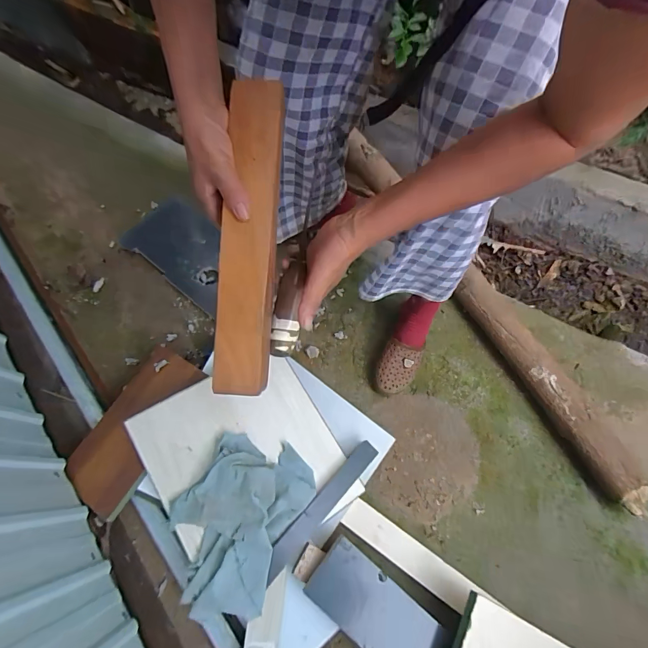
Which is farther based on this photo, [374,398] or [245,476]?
[374,398]

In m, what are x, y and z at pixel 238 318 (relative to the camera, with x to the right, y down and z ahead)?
(-0.089, -0.006, 0.396)

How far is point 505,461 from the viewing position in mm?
753

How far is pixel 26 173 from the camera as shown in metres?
1.077

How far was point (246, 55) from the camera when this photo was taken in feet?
1.569

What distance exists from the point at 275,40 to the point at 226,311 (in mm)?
336

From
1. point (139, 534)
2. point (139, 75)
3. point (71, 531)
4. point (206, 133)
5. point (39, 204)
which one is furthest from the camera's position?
point (139, 75)

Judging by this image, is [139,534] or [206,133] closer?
[206,133]

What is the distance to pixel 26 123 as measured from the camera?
122.6 centimetres

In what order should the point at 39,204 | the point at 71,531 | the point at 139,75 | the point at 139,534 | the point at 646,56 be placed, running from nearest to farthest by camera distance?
1. the point at 646,56
2. the point at 71,531
3. the point at 139,534
4. the point at 39,204
5. the point at 139,75

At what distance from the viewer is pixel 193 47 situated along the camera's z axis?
13.70 inches

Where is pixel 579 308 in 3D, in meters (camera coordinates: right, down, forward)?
(0.776, -0.048, 1.156)

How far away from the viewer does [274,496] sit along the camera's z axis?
60.2cm

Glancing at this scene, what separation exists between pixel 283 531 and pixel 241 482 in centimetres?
10.4

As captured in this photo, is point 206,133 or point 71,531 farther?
point 71,531

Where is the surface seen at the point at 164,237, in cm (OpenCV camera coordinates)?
(-38.6, -21.0, 92.2)

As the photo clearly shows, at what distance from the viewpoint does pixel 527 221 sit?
46.59 inches

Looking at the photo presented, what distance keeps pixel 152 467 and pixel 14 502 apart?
0.366 metres

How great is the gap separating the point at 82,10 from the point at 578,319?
2080 millimetres

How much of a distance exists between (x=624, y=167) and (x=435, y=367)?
0.862 metres

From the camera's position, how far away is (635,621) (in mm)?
664

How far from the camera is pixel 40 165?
110.2cm

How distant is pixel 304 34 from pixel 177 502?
0.664 metres
